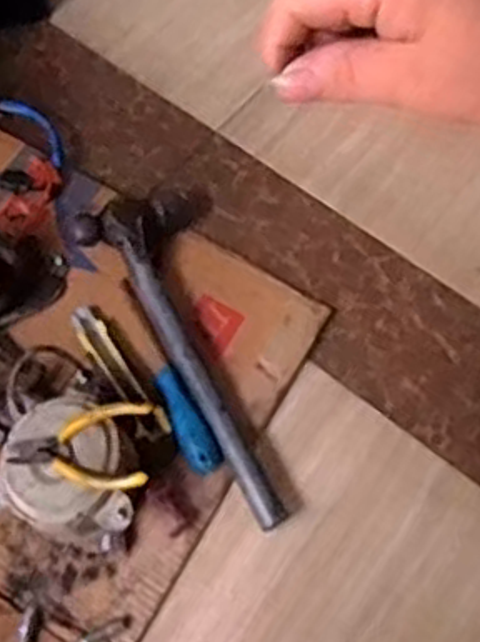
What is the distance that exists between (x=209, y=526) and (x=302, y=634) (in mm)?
109

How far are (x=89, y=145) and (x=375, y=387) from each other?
15.54 inches

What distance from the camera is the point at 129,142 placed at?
100.9 centimetres

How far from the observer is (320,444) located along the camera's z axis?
0.858m

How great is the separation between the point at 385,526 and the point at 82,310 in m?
0.325

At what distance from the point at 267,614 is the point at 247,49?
0.611m

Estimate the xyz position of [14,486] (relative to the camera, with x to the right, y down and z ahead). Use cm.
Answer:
(-17.6, 12.6, 75.4)

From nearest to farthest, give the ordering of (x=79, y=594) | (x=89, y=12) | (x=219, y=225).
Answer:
(x=79, y=594) < (x=219, y=225) < (x=89, y=12)

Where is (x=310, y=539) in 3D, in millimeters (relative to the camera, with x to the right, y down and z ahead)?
(57, 177, 821)

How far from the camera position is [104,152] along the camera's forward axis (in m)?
0.999

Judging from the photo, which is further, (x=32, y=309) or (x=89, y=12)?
(x=89, y=12)

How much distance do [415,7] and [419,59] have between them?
1.8 cm

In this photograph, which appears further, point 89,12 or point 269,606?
point 89,12

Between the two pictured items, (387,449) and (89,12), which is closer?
(387,449)

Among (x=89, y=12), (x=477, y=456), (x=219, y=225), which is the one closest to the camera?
(x=477, y=456)

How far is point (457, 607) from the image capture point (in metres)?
0.811

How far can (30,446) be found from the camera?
0.765m

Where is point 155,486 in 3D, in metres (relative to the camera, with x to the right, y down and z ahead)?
(-0.071, 0.135, 0.812)

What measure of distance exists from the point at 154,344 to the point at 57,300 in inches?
4.06

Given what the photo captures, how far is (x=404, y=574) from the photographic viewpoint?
81.8cm

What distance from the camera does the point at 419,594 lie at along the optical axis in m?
0.813

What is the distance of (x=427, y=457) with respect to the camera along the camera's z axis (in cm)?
85.9

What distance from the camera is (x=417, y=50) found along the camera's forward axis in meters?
0.332
